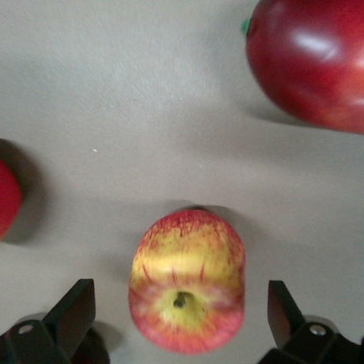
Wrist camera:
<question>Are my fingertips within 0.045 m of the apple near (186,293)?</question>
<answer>Yes</answer>
